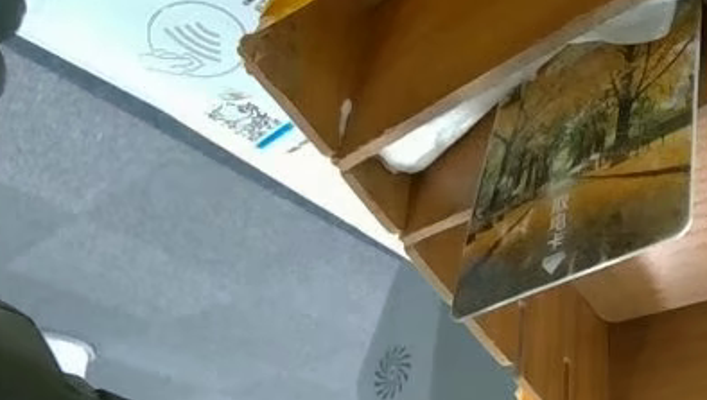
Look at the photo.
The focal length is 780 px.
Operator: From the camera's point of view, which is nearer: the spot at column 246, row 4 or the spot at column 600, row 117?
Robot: spot at column 600, row 117
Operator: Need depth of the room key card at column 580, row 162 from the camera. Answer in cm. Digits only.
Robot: 14.2
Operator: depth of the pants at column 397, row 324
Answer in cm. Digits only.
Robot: Not visible
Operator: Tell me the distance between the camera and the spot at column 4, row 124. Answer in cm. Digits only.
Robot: 179.6
